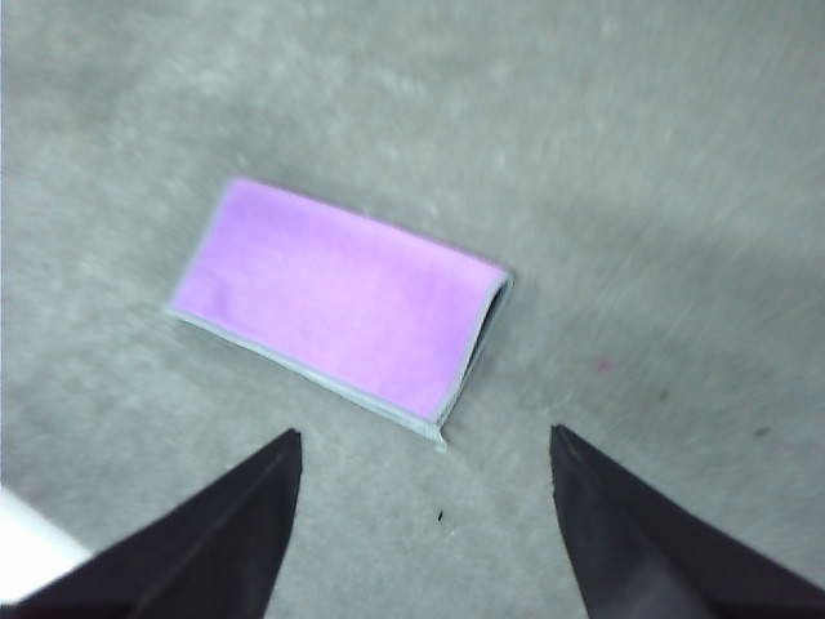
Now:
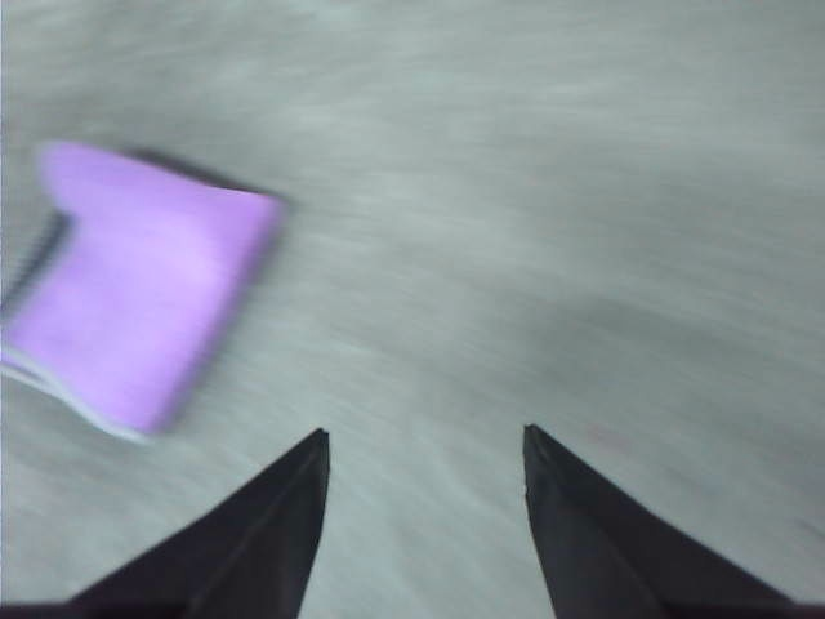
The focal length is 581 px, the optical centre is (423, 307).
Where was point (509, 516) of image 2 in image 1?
[529, 416]
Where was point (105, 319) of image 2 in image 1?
[254, 286]
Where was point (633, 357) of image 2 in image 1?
[618, 310]
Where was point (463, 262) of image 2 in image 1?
[500, 248]
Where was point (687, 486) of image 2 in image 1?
[653, 395]
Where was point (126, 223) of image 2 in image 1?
[272, 221]
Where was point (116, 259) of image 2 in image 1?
[263, 246]
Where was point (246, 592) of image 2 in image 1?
on the gripper
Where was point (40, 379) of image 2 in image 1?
[209, 325]
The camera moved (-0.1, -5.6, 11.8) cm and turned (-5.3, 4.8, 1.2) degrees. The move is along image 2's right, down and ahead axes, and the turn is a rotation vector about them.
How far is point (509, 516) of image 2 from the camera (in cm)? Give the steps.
Same point in image 1: (529, 416)
Lens distortion: small
With the camera's turn undone = (529, 416) rotated by (5.3, -4.8, -1.2) degrees = (480, 359)
Disparity in y = 359 − 516 = -157 px
Pixels from centre = 359 − 307 = 52 px
Depth = (focal length × move down − pixels from centre × move ahead) / disparity = (581 × (-5.6) − 52 × 11.8) / (-157) = (-3253.6 − 613.6) / (-157) = -3867.2 / (-157) = 24.6 cm
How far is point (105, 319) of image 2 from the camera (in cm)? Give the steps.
Same point in image 1: (254, 286)
Lens distortion: small
With the camera's turn undone = (254, 286) rotated by (5.3, -4.8, -1.2) degrees = (197, 235)
Disparity in x = 197 − 105 = 92 px
Pixels from centre = 197 − 423 = -226 px
Depth = (focal length × move right − pixels from centre × move ahead) / disparity = (581 × (-0.1) − (-226) × 11.8) / 92 = (-58.1 − (-2666.8)) / 92 = 2608.7 / 92 = 28.4 cm
